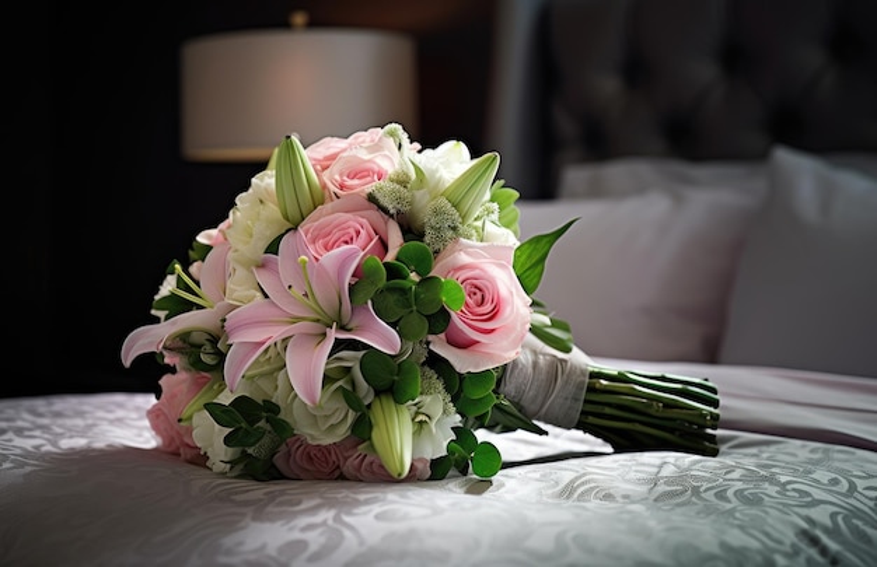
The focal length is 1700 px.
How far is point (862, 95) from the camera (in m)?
2.005
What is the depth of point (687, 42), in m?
2.180
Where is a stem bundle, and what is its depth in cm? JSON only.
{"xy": [650, 410], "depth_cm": 129.8}
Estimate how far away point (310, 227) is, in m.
1.187
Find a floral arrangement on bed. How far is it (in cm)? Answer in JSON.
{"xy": [383, 325], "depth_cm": 113.6}
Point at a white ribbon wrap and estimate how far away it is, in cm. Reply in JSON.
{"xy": [547, 382], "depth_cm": 128.8}
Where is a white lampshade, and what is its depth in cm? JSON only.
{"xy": [290, 90], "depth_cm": 236.1}
